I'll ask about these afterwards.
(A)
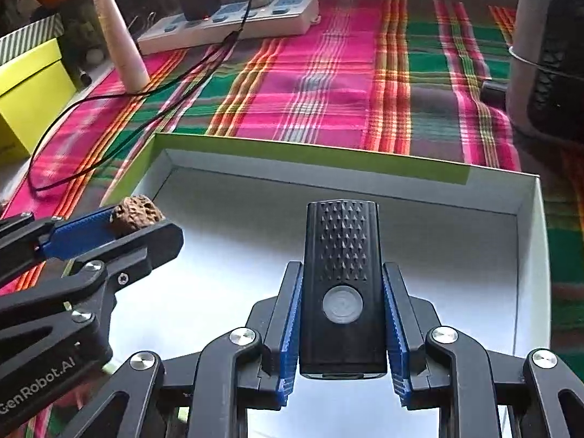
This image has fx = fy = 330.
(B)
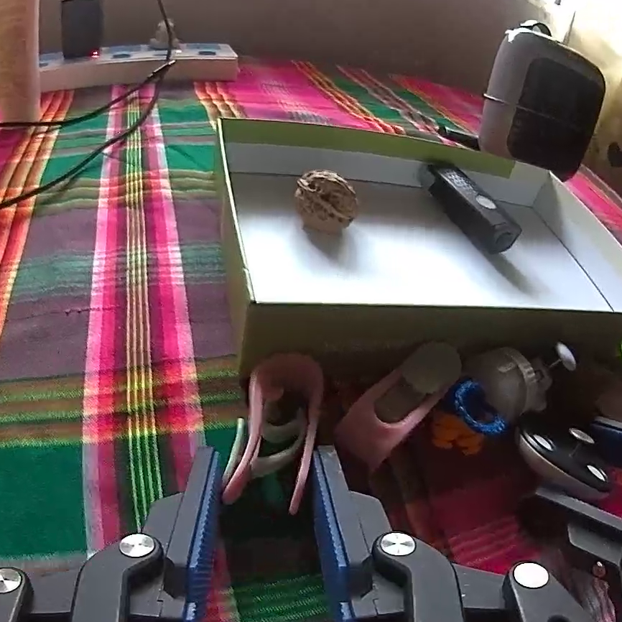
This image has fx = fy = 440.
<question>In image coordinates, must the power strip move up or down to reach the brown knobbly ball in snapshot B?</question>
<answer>down</answer>
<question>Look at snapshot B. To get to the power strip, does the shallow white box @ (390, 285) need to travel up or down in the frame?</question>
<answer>up</answer>
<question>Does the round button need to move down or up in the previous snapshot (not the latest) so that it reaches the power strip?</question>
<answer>up</answer>
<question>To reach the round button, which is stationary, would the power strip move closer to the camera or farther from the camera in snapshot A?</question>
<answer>closer</answer>
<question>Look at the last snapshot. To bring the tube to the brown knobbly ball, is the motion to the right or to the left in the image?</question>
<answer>right</answer>
